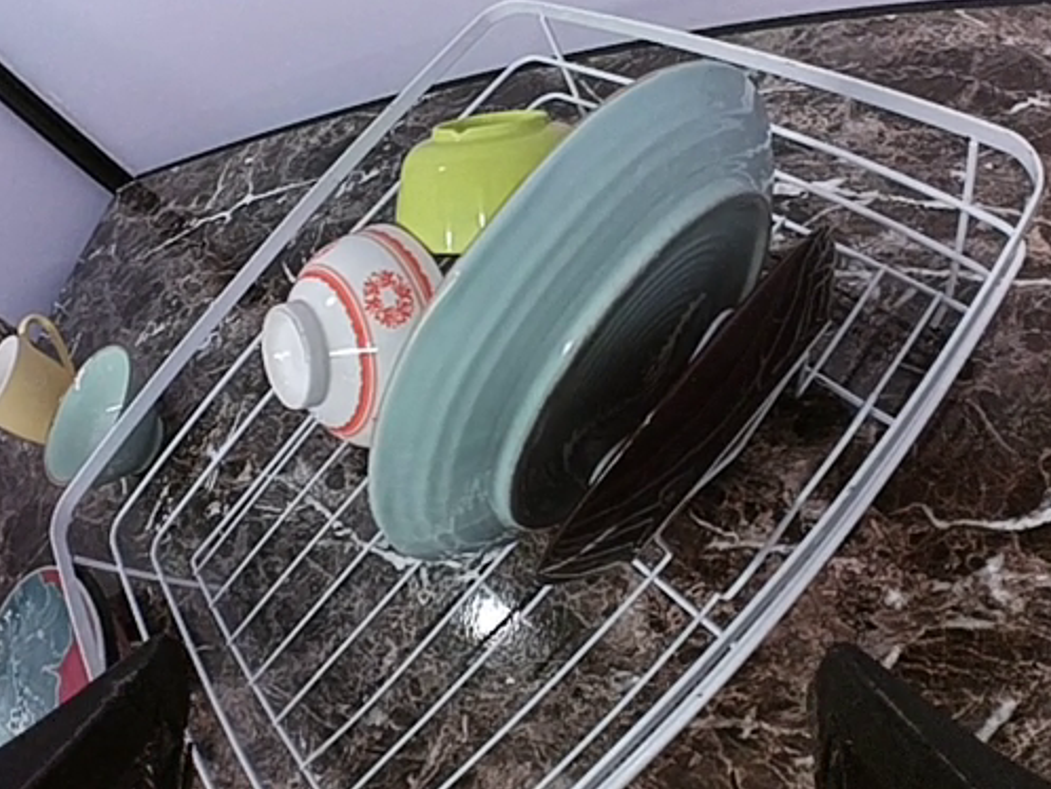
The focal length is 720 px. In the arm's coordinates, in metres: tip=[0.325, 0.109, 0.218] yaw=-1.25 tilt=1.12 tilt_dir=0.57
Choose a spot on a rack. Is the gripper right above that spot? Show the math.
Rack: at (385, 688)
Going straight down, the gripper lands at: (746, 726)
Offset right in the picture: about -0.172 m
Offset up in the picture: about 0.029 m
Picture right, in the arm's axes = (cos(yaw), sin(yaw)) = (cos(-1.25), sin(-1.25)) = (0.315, -0.949)
Picture up, in the arm's axes = (-sin(yaw), cos(yaw)) = (0.949, 0.315)
Move = offset right * picture right + offset up * picture up = -0.172 * (0.315, -0.949) + 0.029 * (0.949, 0.315) = (-0.027, 0.172) m
Target = tip + move = (0.325, 0.109) + (-0.027, 0.172) = (0.298, 0.281) m
Distance to move = sqrt((-0.027)^2 + 0.172^2) = 0.174 m
Lined up (within 0.02 m)? 0.174 >= 0.02, so no
